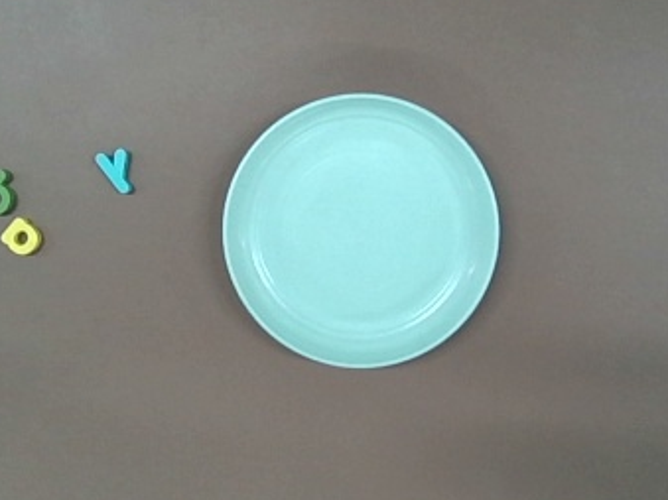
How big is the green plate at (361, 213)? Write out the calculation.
Actual size ~ 19.8 cm
Edges: (223, 231), (497, 231)
Apparent size = 497 - 223 = 274 px
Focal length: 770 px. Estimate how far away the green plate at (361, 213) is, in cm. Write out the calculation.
Distance = focal length * actual size / apparent size = 770 * 19.8 / 274 = 55.6 cm
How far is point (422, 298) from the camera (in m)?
0.57
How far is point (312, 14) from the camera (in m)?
0.56
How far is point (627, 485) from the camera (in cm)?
59.4
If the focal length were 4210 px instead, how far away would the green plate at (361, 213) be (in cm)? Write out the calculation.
Distance = focal length * actual size / apparent size = 4210 * 19.8 / 274 = 304.2 cm
